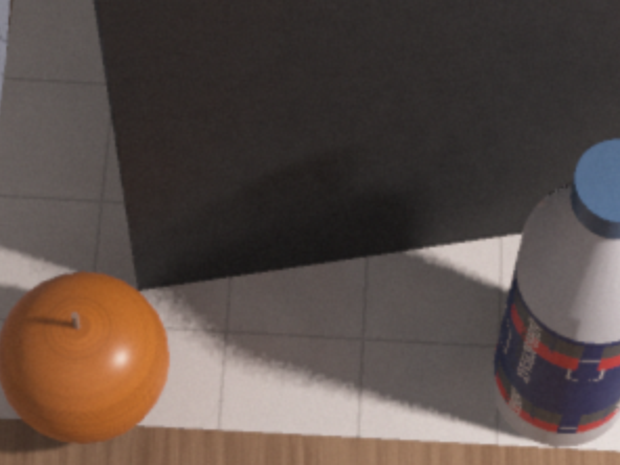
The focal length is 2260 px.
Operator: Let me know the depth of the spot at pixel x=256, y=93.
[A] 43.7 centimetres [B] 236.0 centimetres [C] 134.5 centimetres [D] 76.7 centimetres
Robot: [D] 76.7 centimetres
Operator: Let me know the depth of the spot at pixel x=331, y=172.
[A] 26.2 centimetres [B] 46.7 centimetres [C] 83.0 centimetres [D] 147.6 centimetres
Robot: [C] 83.0 centimetres
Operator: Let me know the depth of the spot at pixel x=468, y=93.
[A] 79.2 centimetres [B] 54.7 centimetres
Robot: [A] 79.2 centimetres
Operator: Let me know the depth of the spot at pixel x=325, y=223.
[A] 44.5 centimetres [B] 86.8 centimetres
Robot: [B] 86.8 centimetres
